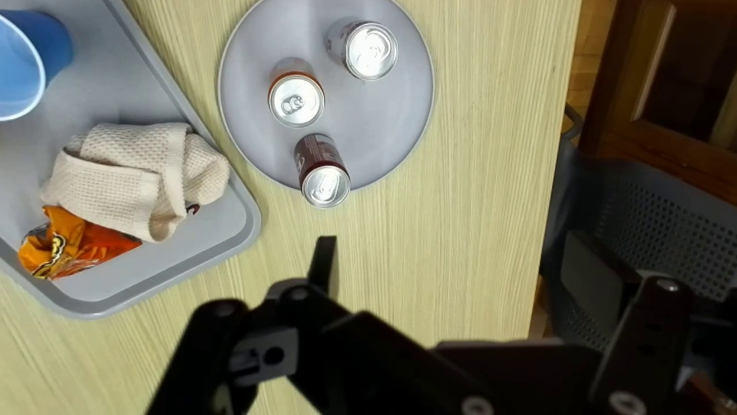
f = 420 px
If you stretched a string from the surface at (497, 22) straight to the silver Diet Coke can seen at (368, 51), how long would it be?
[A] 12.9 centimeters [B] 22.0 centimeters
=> [B] 22.0 centimeters
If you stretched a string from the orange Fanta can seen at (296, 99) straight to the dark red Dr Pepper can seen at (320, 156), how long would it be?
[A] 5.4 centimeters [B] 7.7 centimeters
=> [B] 7.7 centimeters
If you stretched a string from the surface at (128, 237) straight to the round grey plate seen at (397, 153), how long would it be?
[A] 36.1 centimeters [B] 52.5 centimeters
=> [A] 36.1 centimeters
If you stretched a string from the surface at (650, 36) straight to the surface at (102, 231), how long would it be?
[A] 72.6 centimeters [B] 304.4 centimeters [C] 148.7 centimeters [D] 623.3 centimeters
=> [C] 148.7 centimeters
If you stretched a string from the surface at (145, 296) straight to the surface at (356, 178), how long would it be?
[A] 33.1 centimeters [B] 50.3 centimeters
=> [A] 33.1 centimeters
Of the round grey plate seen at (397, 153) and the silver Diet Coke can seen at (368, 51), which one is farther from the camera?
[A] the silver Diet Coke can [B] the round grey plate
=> [B] the round grey plate
